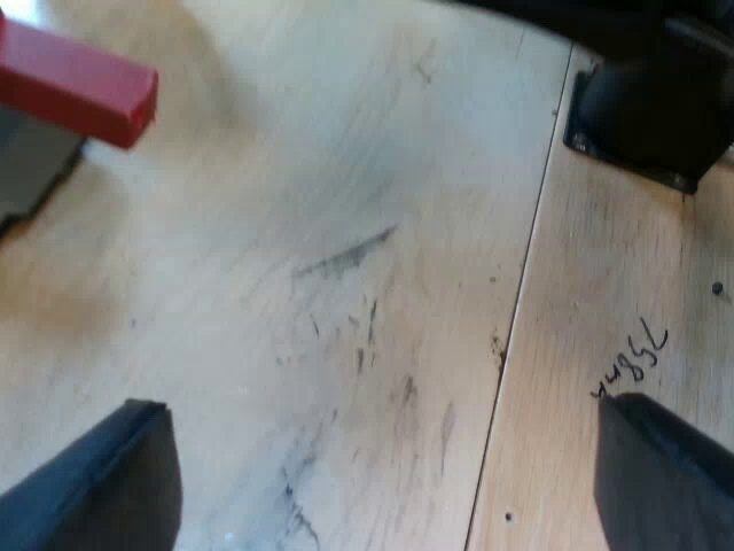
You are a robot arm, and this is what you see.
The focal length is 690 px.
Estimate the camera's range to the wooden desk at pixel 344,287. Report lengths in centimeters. Maybe 36.1 centimeters.
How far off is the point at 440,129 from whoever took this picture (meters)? Depth: 0.441 meters.
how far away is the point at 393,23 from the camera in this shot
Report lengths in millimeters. It's about 486 millimeters away.
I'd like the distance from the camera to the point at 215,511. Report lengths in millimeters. Around 289 millimeters.
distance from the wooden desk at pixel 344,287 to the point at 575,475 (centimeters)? That's roughly 14.6 centimeters.
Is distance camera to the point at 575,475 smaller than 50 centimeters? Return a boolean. True
